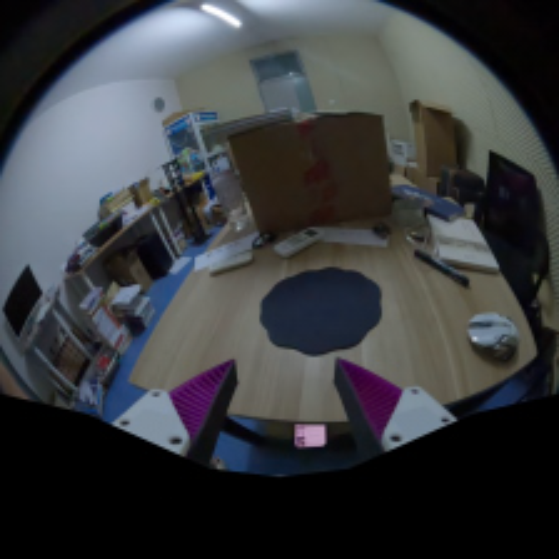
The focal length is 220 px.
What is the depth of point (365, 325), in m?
0.317
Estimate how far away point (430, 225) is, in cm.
46.6
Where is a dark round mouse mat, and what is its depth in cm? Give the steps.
Pixel: (323, 308)
Edges: (260, 311), (380, 311)
Size in pixels = 380 - 260 = 120 px
Real size ~ 21.1 cm
Depth = focal length * real size / size in pixels = 220 * 21.1 / 120 = 38.7 cm
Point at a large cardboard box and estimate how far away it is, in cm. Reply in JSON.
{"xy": [310, 170], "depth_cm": 51.8}
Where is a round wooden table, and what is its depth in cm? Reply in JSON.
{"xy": [225, 338], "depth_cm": 36.8}
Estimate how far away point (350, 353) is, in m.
0.288
